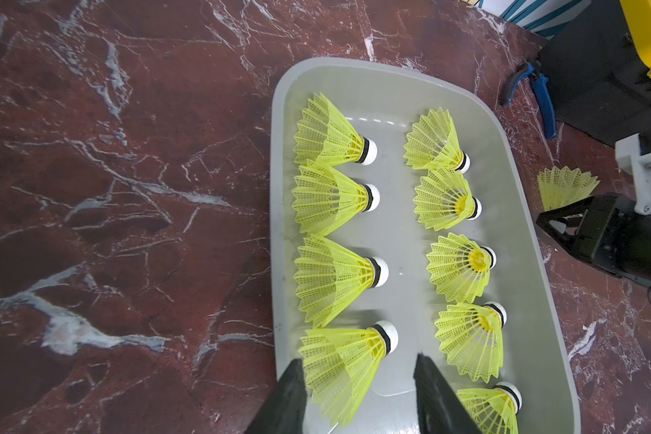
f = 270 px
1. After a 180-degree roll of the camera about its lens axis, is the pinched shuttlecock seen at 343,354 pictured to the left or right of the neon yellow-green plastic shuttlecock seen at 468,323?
right
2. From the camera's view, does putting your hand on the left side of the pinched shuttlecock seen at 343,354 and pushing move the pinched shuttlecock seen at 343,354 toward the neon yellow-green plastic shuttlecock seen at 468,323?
yes
